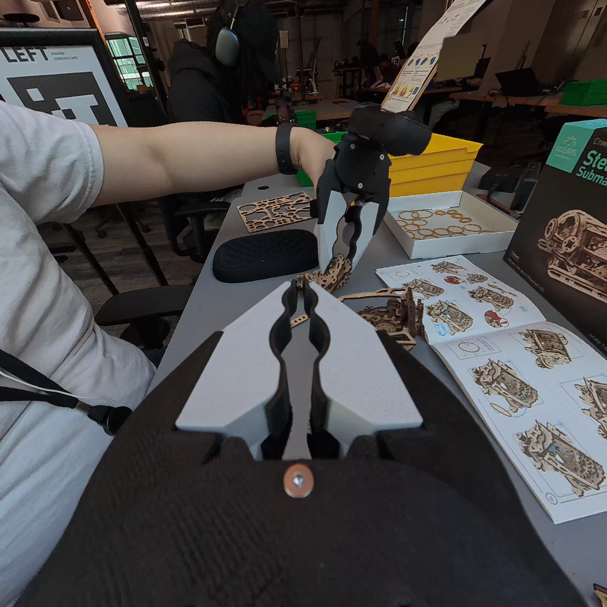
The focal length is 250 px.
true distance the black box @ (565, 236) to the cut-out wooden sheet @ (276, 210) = 50.2 cm.
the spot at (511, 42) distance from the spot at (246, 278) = 718.0 cm.
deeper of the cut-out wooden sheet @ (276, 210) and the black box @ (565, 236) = The cut-out wooden sheet.
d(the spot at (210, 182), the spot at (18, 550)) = 45.0 cm.
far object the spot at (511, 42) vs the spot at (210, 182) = The spot at (511, 42).
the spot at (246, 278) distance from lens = 39.4 cm.
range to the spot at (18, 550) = 23.0 cm.
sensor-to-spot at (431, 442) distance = 6.0 cm.
